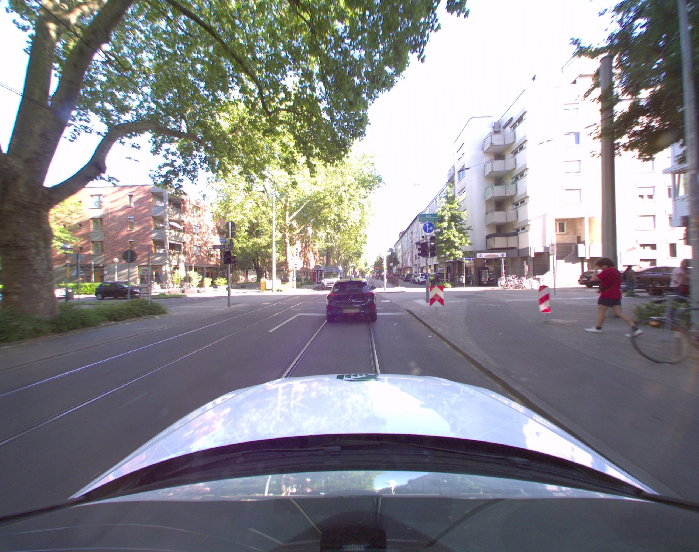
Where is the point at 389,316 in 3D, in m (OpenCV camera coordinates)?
(1.25, 1.51, 9.43)

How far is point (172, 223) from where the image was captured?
3490 centimetres

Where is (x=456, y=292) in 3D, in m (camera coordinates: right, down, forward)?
(7.71, 1.34, 19.67)

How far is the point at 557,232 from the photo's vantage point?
24867mm

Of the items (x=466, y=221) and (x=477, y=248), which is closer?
(x=477, y=248)

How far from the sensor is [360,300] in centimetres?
827

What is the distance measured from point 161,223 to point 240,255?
41.8 ft

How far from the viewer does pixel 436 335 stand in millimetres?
6426

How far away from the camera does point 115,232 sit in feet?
111

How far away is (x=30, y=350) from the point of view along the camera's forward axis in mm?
5998

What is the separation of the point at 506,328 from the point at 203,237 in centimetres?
4494

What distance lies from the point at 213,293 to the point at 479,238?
2914cm

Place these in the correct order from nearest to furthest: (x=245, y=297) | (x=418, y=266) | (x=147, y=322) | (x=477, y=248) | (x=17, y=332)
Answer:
(x=17, y=332)
(x=147, y=322)
(x=245, y=297)
(x=477, y=248)
(x=418, y=266)

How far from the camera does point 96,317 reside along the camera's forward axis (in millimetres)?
8837

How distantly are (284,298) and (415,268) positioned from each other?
56.3m

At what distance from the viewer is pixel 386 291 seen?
2214cm

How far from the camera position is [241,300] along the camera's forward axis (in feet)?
60.3

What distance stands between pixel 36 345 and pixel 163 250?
113 feet

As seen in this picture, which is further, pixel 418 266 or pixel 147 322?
pixel 418 266

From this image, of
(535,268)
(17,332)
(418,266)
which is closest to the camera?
(17,332)

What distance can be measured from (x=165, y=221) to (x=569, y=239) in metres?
46.6

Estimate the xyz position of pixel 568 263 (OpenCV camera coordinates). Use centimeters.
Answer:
(2050, -103, 2506)

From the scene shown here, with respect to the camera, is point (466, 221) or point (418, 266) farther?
point (418, 266)
